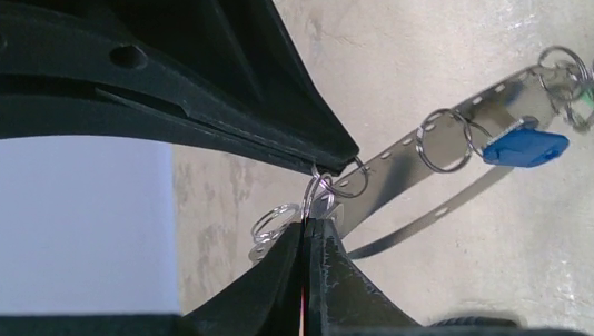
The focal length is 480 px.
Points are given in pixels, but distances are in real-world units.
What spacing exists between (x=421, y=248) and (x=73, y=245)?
513mm

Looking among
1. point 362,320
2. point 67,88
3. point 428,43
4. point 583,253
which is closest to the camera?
point 362,320

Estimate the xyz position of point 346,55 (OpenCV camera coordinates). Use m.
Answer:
(0.046, -0.103, 0.430)

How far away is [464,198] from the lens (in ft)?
1.101

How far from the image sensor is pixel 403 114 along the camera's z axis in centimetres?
38.0

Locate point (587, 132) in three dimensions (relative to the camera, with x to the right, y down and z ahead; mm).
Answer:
(173, -21, 268)

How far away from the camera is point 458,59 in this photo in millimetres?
337

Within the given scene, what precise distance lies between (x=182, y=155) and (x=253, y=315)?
646mm

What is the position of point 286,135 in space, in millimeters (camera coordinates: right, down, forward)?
(-3, -11, 160)

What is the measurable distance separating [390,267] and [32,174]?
0.508 metres

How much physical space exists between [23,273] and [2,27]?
2.025 feet

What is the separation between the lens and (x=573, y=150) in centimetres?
27.5

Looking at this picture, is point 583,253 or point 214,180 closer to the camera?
point 583,253

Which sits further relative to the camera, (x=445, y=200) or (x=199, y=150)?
(x=199, y=150)

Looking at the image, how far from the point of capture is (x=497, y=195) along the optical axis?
31.5 cm

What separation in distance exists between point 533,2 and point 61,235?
2.090 feet

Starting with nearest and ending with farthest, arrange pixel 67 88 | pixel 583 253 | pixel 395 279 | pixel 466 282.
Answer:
pixel 67 88 → pixel 583 253 → pixel 466 282 → pixel 395 279

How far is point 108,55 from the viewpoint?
0.447 feet

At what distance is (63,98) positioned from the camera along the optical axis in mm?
146

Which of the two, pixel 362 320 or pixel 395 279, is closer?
pixel 362 320

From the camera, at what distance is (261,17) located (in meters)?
0.177

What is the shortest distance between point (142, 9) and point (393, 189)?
0.101 m

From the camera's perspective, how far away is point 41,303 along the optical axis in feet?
2.146
